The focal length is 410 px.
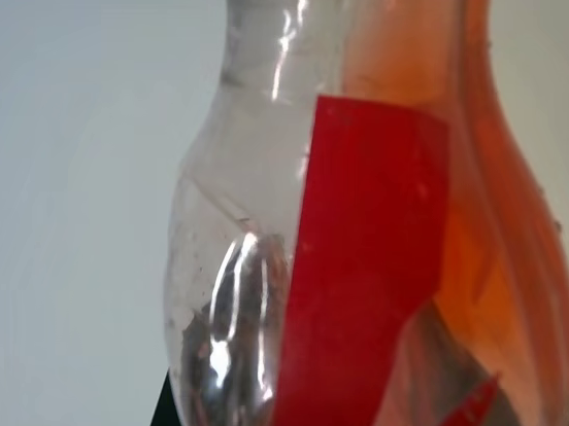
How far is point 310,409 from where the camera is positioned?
61 millimetres

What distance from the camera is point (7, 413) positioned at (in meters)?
0.268

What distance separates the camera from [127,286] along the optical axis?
0.895 feet

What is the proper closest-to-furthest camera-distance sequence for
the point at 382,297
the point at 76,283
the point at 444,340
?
the point at 444,340 < the point at 382,297 < the point at 76,283

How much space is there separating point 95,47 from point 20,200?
0.114 metres

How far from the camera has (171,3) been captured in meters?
0.276

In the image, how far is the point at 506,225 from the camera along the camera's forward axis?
218 mm

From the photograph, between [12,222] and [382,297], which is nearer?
[382,297]

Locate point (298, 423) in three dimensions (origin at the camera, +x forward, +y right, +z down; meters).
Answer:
(0.061, 0.002, 0.031)

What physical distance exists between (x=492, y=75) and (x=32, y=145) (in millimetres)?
292

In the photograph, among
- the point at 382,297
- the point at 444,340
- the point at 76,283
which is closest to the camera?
the point at 444,340

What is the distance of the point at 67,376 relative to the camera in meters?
0.269

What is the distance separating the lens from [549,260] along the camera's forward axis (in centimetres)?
21.7

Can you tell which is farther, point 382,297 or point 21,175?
point 21,175

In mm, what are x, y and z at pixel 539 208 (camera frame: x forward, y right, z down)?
(220, 142, -3)

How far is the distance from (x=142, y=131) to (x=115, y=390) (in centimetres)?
17.2

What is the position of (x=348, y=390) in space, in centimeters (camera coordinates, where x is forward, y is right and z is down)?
(6.4, 1.0, 2.8)

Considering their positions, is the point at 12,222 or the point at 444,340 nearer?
the point at 444,340

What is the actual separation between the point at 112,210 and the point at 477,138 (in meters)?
0.232

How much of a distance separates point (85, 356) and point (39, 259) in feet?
0.232

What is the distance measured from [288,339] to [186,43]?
251mm

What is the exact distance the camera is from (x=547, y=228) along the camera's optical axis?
0.219m

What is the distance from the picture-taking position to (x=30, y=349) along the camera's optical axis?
27.0 cm
